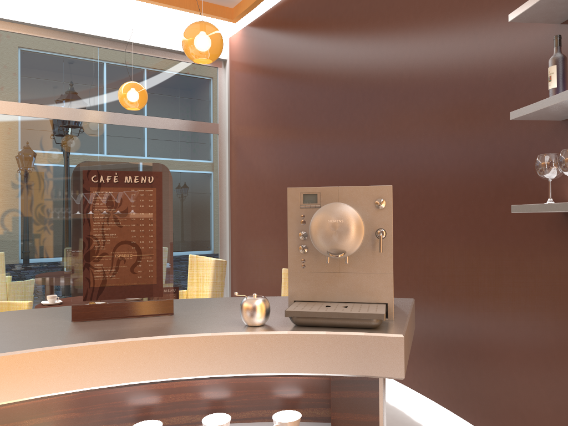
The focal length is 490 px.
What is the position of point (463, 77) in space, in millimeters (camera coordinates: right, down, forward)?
(1110, -836, 3033)

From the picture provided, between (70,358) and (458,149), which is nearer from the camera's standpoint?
(70,358)

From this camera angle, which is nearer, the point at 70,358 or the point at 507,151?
the point at 70,358

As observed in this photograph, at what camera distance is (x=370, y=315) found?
1.12 m

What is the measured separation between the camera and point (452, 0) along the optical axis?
3.14 meters

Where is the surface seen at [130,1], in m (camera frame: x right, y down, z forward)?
(-1.77, -2.44, 5.69)

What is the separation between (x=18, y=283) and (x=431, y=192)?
4.44 metres

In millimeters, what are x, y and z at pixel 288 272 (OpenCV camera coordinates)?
(12, 155, 1292)

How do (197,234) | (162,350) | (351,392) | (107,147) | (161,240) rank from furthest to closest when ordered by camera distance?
(197,234) → (107,147) → (161,240) → (351,392) → (162,350)

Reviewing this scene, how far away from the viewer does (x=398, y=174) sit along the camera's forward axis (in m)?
3.75

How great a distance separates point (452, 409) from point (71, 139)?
4.78 m

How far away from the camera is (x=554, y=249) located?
90.8 inches

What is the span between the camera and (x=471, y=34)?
296 centimetres

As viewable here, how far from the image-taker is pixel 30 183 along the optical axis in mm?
5396

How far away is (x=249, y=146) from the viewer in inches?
242

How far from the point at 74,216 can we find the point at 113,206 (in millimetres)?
99

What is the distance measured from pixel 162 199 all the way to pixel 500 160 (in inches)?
81.2

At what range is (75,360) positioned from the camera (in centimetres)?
103

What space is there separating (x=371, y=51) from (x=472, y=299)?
7.24 ft

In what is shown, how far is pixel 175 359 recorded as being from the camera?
1.10 meters

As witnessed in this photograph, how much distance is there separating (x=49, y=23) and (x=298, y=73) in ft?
9.29

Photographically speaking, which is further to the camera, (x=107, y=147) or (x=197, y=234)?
(x=197, y=234)

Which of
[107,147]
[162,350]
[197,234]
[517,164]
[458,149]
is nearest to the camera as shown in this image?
[162,350]
